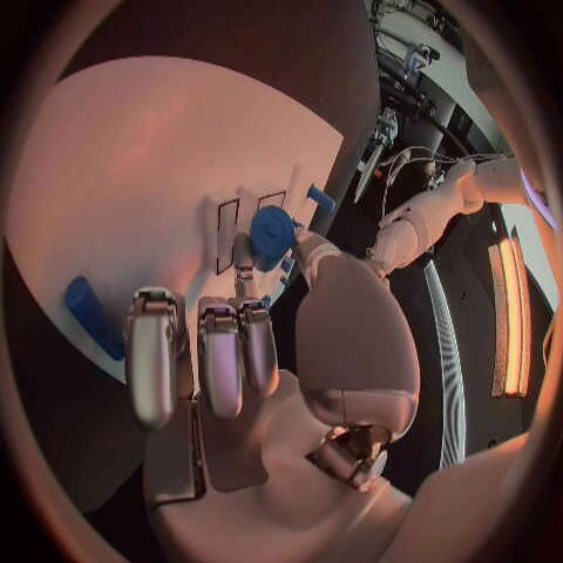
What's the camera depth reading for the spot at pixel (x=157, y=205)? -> 71 mm.
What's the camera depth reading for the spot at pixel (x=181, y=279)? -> 116 mm.
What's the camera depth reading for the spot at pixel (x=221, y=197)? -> 100 mm.
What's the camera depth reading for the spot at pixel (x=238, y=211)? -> 114 mm.
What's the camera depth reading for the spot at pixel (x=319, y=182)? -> 256 mm.
